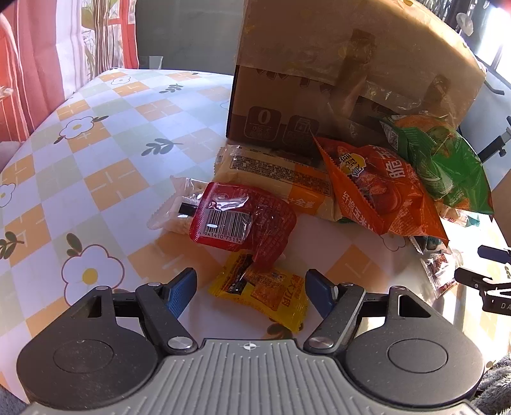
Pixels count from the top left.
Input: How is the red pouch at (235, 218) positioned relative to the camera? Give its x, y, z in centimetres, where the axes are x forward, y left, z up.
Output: (17.3, 1.1, -0.1)
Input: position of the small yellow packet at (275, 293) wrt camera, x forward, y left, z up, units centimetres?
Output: (16.4, -1.8, -5.4)
